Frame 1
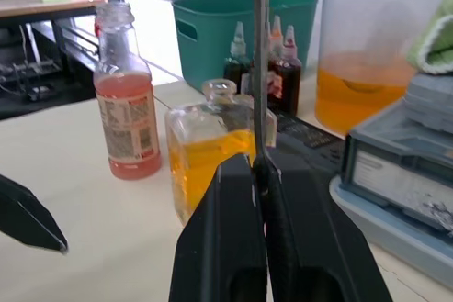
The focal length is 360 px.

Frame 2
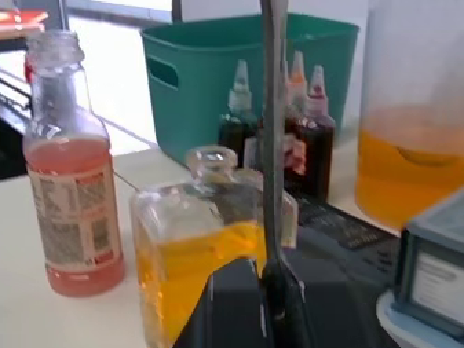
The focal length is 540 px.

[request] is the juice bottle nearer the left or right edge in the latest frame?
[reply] left
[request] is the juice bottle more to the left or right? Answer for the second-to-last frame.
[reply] left
